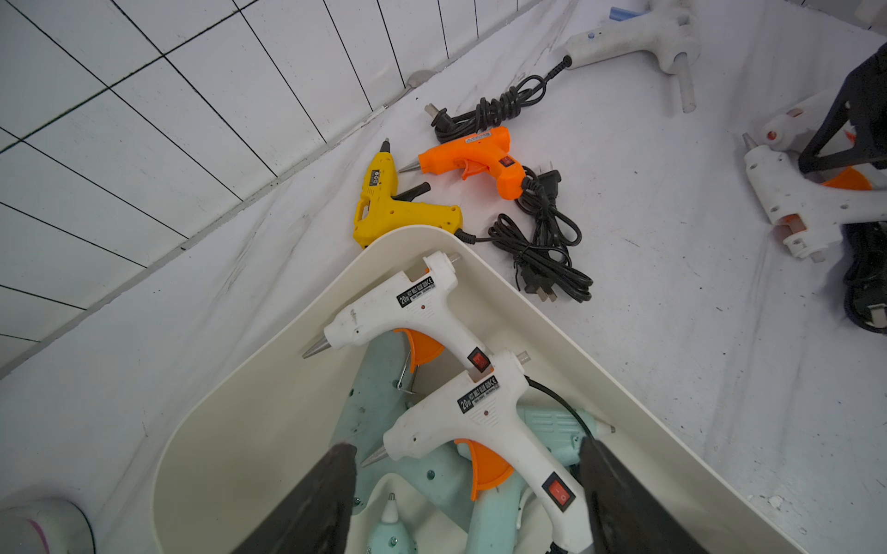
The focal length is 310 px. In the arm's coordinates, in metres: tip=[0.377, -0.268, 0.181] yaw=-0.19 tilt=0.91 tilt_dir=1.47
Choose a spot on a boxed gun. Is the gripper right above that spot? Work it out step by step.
Boxed gun: pixel (431, 427)
Spot straight below the gripper: (477, 442)
Error right in the image ≈ -0.028 m
Error up in the image ≈ 0.008 m
Image right, in the arm's axes = (cos(yaw), sin(yaw)) = (cos(-0.19), sin(-0.19)) = (0.982, -0.189)
Image up, in the arm's axes = (-sin(yaw), cos(yaw)) = (0.189, 0.982)
Move = error right × image right + error up × image up = -0.028 × (0.982, -0.189) + 0.008 × (0.189, 0.982) = (-0.026, 0.013) m
Target = tip + move = (0.377, -0.268) + (-0.026, 0.013) = (0.351, -0.255) m
Length of the move = √((-0.026)² + 0.013²) = 0.029 m
Lined up (within 0.02 m)? 0.029 ≥ 0.02, so no
